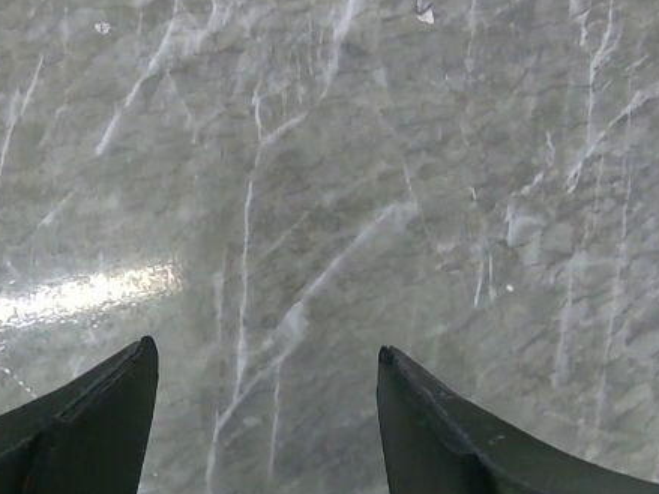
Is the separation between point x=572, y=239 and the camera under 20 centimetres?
No.
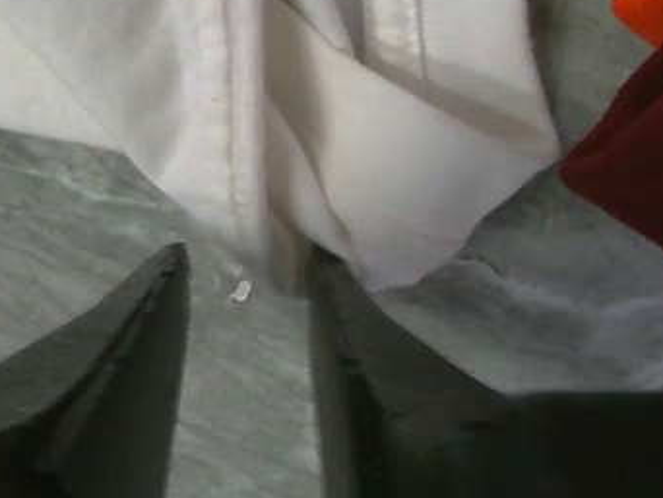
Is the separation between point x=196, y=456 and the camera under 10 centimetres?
No.
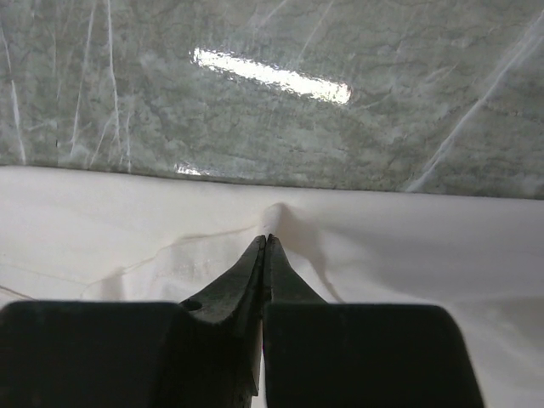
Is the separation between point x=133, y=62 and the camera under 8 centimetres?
No.
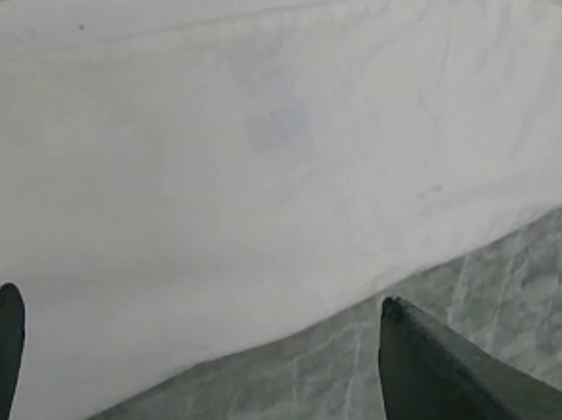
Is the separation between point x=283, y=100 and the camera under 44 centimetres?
Yes.
